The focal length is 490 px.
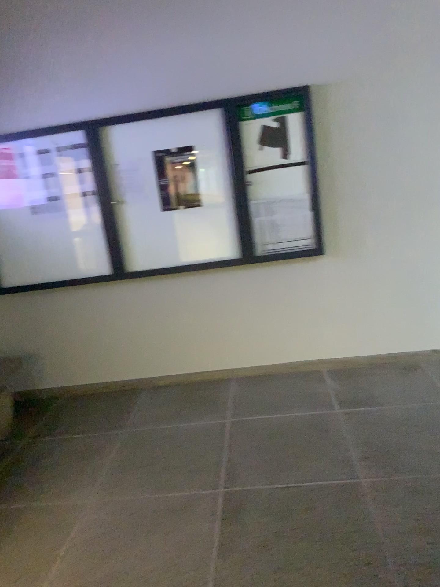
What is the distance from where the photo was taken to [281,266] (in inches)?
139

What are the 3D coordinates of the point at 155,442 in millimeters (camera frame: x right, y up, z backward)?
(-377, -928, -2906)

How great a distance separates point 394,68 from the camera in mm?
3160

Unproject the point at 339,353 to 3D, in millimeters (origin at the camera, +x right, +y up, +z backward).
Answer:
(894, -491, -3619)

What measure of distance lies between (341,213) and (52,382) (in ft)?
8.35

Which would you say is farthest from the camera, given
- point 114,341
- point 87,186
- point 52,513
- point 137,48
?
point 114,341

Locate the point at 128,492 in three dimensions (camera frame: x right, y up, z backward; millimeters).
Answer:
(-457, -1038, -2455)

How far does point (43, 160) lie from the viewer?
346cm

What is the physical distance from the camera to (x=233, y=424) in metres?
2.99

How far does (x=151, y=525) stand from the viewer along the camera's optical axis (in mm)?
2195

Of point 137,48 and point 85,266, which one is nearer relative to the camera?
point 137,48

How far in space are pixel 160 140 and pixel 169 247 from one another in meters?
0.75

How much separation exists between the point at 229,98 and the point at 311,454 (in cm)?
230

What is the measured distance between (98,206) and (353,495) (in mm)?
2474

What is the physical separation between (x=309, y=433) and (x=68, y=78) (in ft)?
9.14

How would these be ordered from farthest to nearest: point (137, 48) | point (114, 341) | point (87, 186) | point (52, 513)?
point (114, 341) → point (87, 186) → point (137, 48) → point (52, 513)

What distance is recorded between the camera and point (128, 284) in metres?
3.62

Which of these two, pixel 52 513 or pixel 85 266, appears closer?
pixel 52 513

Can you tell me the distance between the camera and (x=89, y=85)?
3318mm

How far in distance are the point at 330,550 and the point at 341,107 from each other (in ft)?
8.60

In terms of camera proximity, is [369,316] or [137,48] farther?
[369,316]

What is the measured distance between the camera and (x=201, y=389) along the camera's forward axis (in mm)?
3562

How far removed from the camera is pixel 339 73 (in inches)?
126
